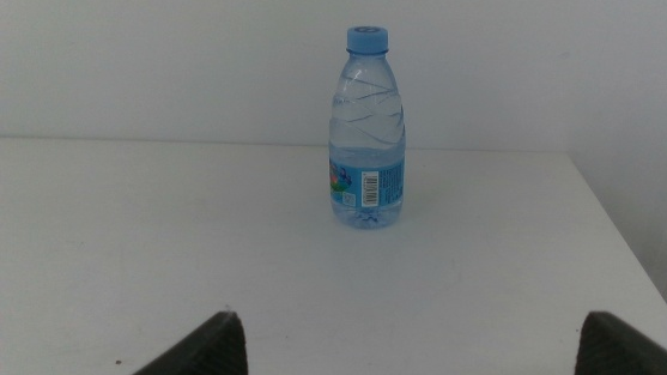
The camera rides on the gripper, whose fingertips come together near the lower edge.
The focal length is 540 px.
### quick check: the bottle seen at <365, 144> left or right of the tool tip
left

